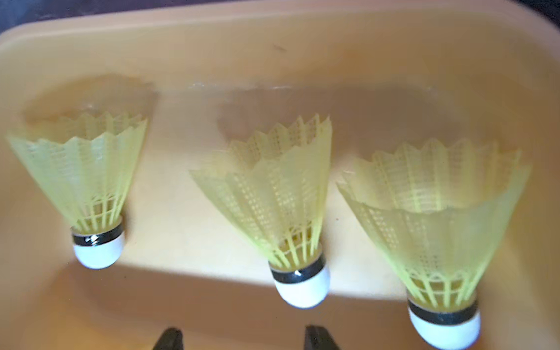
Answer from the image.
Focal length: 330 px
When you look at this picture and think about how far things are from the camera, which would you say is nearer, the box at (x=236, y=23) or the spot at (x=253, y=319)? That's the box at (x=236, y=23).
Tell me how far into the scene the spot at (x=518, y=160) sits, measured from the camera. It's 12.3 cm away.
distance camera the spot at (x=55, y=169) I'd estimate 14.2 cm.
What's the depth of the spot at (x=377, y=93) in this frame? Its depth is about 16.6 cm.
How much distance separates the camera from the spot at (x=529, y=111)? The camera is 11.7 cm from the spot at (x=529, y=111).
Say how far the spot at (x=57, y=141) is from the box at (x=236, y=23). Roughly 9.3 cm in a straight line.
